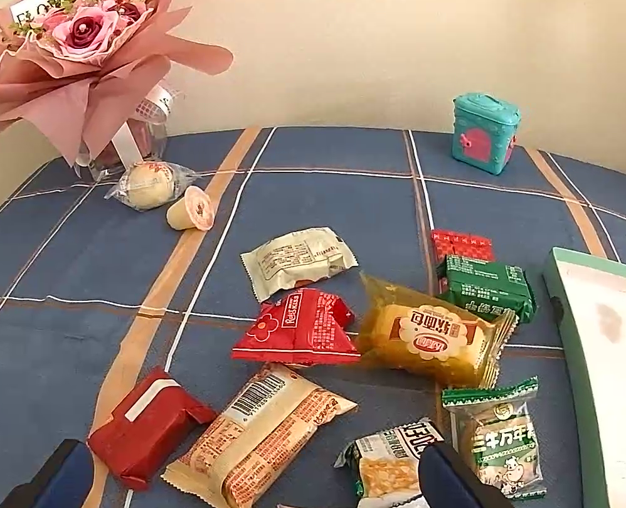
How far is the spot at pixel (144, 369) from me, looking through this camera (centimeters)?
25.2 centimeters
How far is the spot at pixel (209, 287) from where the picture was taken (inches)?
12.4 inches
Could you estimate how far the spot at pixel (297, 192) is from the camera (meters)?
0.418 meters
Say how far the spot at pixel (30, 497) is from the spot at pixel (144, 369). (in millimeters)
209 millimeters
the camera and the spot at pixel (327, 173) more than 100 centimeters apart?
nope
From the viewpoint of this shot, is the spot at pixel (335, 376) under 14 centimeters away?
nope
